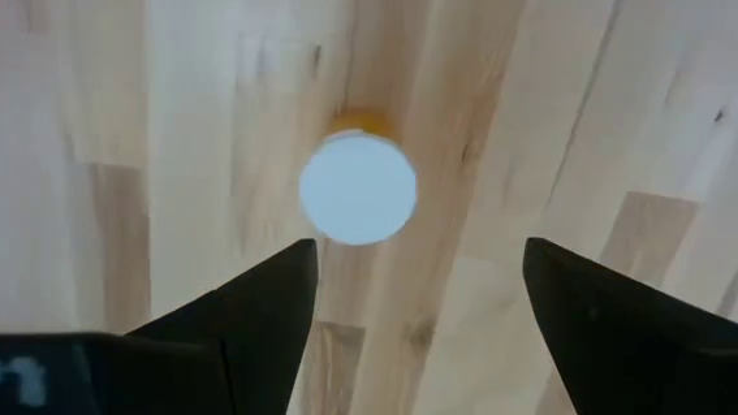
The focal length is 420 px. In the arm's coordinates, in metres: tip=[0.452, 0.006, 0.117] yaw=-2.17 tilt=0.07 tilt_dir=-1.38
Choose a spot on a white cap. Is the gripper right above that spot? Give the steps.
White cap: at (359, 173)
Spot straight below the gripper: (407, 192)
Gap right in the picture ≈ -0.019 m
Gap up in the picture ≈ 0.008 m
Picture right, in the arm's axes = (cos(yaw), sin(yaw)) = (cos(-2.17), sin(-2.17)) = (-0.564, -0.826)
Picture up, in the arm's axes = (-sin(yaw), cos(yaw)) = (0.826, -0.564)
Move = gap right · picture right + gap up · picture up = -0.019 · (-0.564, -0.826) + 0.008 · (0.826, -0.564) = (0.017, 0.011) m
Target = tip + move = (0.452, 0.006) + (0.017, 0.011) = (0.469, 0.017) m
Distance to move = √(0.017² + 0.011²) = 0.02025 m
Lined up (within 0.02 m)? 0.02025 ≥ 0.02, so no
